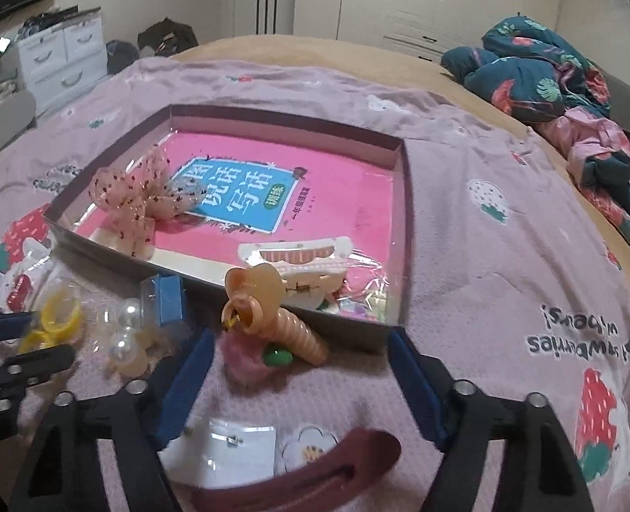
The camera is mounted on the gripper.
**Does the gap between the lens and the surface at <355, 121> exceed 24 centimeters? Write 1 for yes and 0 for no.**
1

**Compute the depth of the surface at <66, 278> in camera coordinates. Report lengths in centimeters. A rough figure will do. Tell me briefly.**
Roughly 16 centimeters from the viewpoint.

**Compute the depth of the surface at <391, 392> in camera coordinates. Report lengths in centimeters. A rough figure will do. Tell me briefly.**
Looks like 15 centimeters.

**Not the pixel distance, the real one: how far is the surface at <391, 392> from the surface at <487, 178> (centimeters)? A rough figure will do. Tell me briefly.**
Close to 30 centimeters.

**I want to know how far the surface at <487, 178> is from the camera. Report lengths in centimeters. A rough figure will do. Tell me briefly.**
Depth: 31 centimeters.

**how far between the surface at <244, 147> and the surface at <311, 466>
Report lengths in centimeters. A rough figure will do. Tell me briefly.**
31 centimeters

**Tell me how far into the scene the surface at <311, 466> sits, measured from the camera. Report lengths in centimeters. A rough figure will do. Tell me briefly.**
Estimated at 10 centimeters.

